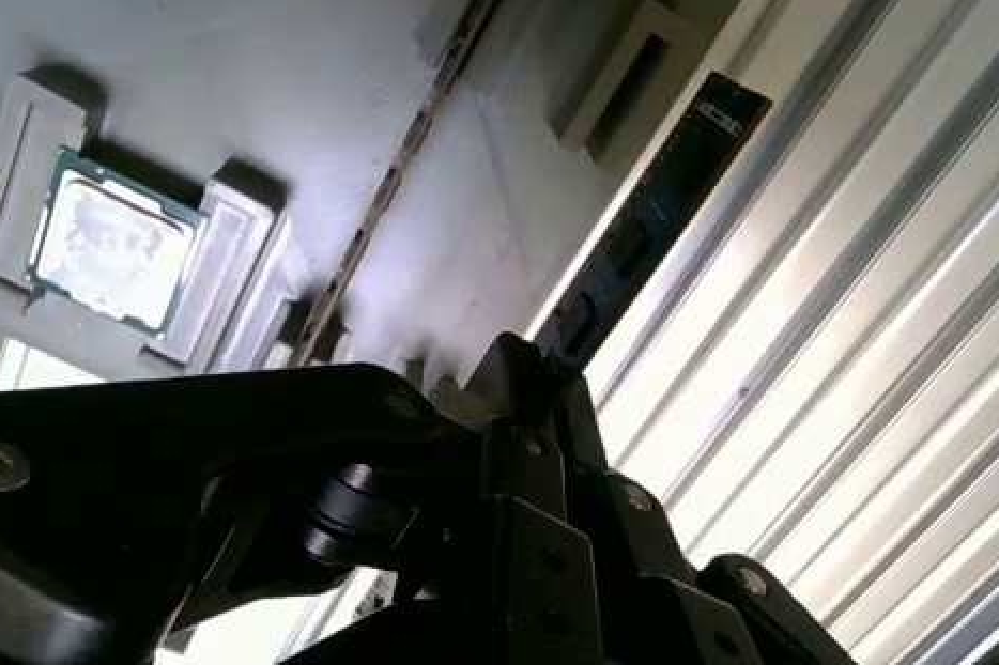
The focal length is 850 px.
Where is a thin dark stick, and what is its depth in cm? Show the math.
Position in the image: (664, 202)
Edge pixels: (552, 363), (742, 86)
Span in pixels = √((742 − 552)² + (363 − 86)²) = 336 px
True span ≈ 5.4 cm
Distance from the camera = focal length × true span ÷ span in pixels = 850 × 5.4 ÷ 336 = 13.7 cm
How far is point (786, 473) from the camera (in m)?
0.266
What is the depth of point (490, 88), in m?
0.204
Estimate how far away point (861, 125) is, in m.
0.214
